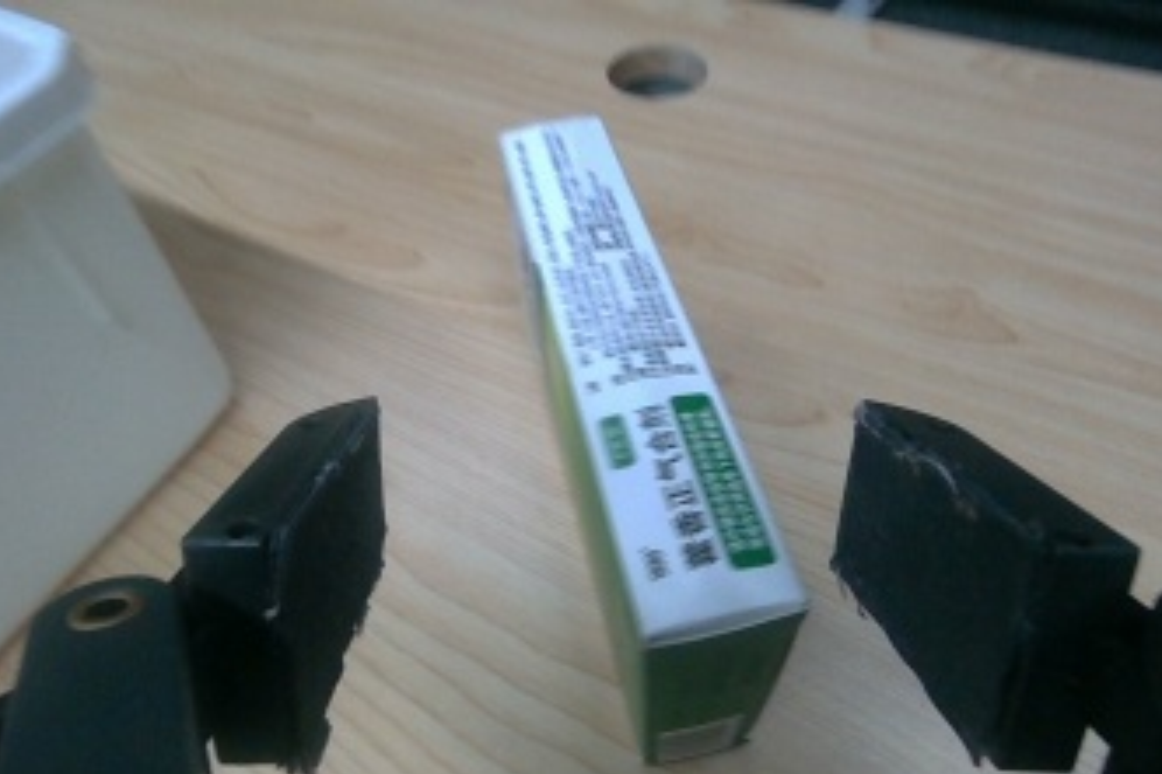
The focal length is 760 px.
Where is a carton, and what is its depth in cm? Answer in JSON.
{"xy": [645, 457], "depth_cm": 13.6}
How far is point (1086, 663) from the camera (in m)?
0.069
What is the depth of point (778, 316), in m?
0.277
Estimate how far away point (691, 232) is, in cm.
30.7
